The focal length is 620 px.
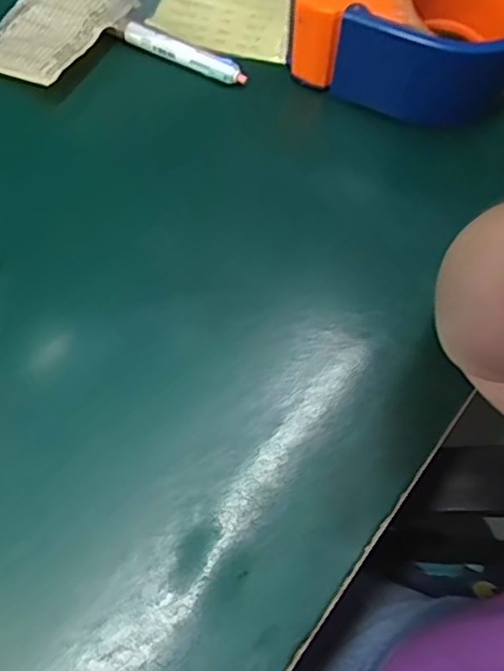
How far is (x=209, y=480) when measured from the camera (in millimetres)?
319

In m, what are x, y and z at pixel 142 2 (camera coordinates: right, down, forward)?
(-0.079, -0.238, 0.458)

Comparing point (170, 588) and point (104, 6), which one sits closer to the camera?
point (170, 588)

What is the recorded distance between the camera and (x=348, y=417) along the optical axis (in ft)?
1.095

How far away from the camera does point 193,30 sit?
1.472 ft

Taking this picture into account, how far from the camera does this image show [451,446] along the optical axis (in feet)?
1.537

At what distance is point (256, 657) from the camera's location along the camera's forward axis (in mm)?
283

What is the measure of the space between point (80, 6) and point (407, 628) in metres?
0.509

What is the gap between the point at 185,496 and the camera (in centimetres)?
31.6

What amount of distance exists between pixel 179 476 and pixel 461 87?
0.929ft

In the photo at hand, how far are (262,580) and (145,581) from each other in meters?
0.058

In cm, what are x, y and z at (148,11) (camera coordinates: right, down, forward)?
(-7.6, -23.4, 46.1)

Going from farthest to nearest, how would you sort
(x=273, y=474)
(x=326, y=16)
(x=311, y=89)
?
(x=311, y=89) > (x=326, y=16) > (x=273, y=474)

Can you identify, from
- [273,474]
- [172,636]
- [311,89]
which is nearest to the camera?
[172,636]

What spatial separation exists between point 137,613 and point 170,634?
0.019 meters

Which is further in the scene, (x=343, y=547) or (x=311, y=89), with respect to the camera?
(x=311, y=89)

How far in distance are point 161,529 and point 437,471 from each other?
0.810 feet

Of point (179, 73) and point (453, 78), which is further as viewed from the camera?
point (179, 73)

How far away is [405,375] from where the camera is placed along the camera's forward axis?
34.5cm

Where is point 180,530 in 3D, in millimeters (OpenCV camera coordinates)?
(-36, 100, 308)

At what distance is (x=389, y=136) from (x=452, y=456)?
0.236 m

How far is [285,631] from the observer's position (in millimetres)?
289

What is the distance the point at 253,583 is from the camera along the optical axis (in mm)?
298
